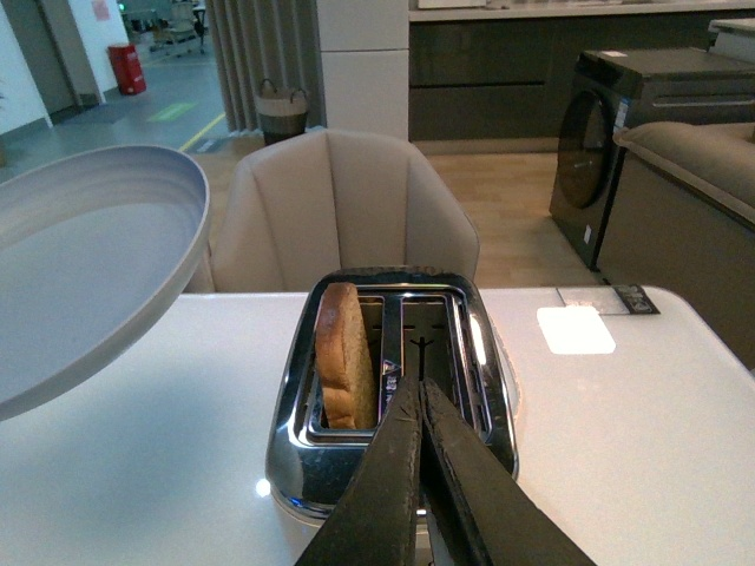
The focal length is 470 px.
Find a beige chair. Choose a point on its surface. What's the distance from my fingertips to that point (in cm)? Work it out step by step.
Where the fingertips would meet: at (414, 393), depth: about 10.0 cm
Beige chair: at (343, 201), depth: about 92.5 cm
Ahead = object depth - fingertip depth = 92.5 - 10.0 = 82.5 cm
Right of the fingertips: about -7.4 cm
Down from the fingertips: about -19.4 cm
Straight-line distance = sqrt(ahead^2 + right^2 + down^2) = sqrt(82.5^2 + (-7.4)^2 + (-19.4)^2) = 85.1 cm
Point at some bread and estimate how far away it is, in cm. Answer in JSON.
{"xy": [346, 355], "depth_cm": 30.6}
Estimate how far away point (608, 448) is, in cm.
50.4
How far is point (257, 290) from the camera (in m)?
0.86
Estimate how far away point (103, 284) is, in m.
0.28
